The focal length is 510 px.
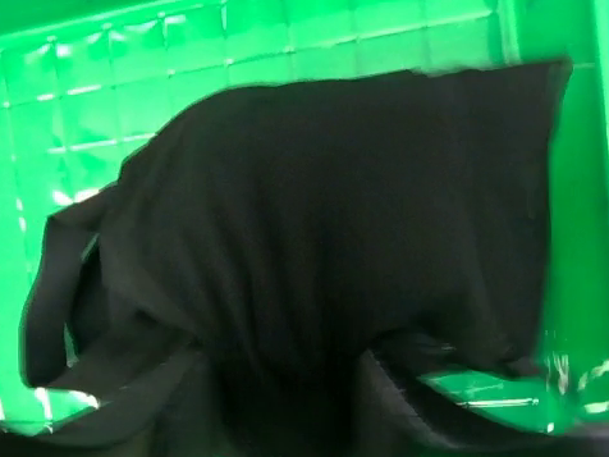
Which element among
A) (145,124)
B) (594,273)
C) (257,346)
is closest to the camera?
(257,346)

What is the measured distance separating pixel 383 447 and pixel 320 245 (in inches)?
2.19

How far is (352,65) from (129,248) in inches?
4.82

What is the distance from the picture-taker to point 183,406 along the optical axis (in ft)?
0.292

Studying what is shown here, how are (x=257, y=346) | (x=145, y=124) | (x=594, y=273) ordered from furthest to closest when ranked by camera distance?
(x=145, y=124) → (x=594, y=273) → (x=257, y=346)

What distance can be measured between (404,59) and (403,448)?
166 mm

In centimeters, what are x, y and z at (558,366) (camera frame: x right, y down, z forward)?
(9.7, 5.3, 19.2)

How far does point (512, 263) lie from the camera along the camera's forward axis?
0.468ft

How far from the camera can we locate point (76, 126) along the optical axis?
229mm

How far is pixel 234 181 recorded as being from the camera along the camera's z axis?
0.130 m

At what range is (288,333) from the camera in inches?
4.95

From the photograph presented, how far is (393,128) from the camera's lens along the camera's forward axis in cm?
14.0

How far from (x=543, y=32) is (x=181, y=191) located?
0.441ft

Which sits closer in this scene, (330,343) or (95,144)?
(330,343)

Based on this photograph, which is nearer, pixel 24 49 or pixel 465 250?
pixel 465 250

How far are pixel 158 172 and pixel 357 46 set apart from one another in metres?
0.110

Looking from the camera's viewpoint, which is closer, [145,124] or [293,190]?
[293,190]

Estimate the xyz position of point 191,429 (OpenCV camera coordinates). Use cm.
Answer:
(-2.2, 3.9, 9.5)

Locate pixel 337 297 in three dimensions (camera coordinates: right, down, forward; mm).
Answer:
(8, 18, 130)

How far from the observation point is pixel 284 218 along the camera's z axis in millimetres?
130

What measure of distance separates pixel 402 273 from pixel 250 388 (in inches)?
1.94

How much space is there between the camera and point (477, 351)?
137mm

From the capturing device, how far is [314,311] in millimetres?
128
